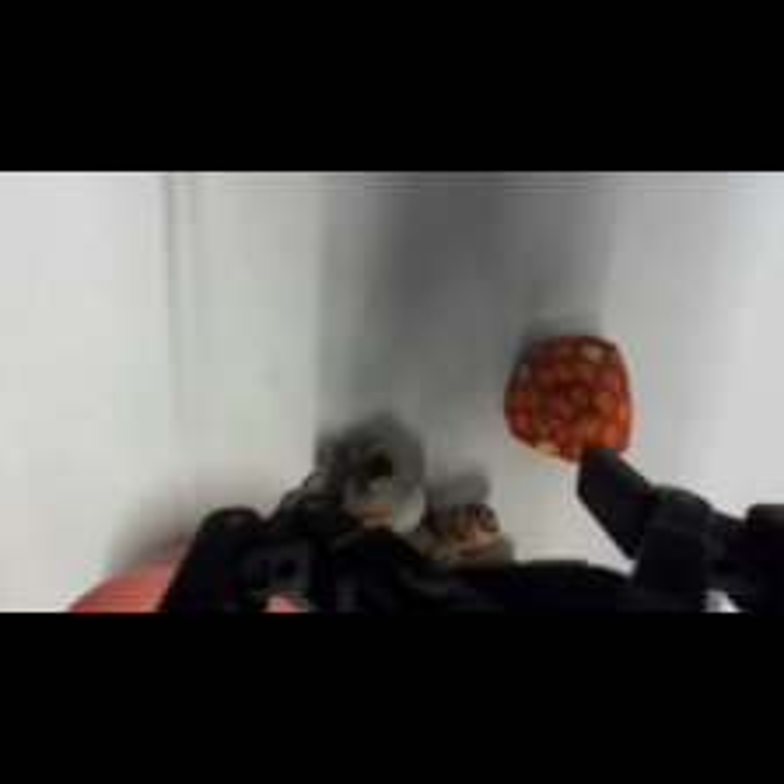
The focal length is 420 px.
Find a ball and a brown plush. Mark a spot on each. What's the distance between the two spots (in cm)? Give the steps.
Ball: at (568, 397), depth ≈ 21.9 cm
Brown plush: at (376, 477), depth ≈ 22.7 cm
Difference in the image plane ≈ 10.9 cm
Depth difference = 22.7 - 21.9 = 0.8 cm
Straight-line distance = √(difference in the image plane² + depth difference²) = √(10.9² + 0.8²) = 10.9 cm
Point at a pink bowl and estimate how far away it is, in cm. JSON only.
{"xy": [124, 593], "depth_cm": 25.7}
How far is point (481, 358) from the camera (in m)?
0.26
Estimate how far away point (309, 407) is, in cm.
26.6
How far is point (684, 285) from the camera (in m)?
0.25
